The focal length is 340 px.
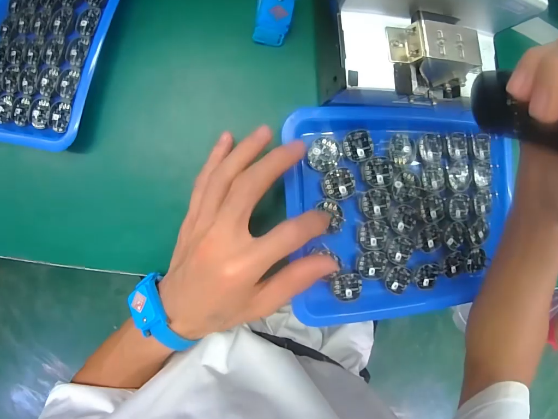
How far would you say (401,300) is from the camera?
0.904 feet

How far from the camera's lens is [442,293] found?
278mm

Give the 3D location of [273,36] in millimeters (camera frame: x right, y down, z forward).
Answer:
(-4, -141, 247)

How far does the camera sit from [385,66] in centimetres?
18.7

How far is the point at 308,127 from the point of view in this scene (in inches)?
9.76

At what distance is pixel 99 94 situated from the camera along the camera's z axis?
24.4 centimetres

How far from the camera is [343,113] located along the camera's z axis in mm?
247

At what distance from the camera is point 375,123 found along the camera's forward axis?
0.26 m

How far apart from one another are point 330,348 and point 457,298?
20.0cm

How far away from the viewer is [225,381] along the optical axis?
27.1 cm

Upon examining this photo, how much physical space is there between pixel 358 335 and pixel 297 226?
0.33 metres

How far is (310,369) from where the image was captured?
1.118ft

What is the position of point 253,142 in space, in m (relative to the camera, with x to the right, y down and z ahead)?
(-0.016, -0.043, 0.215)

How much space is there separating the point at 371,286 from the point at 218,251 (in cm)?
14.2

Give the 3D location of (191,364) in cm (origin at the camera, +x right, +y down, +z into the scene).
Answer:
(-8.1, 14.1, 27.7)
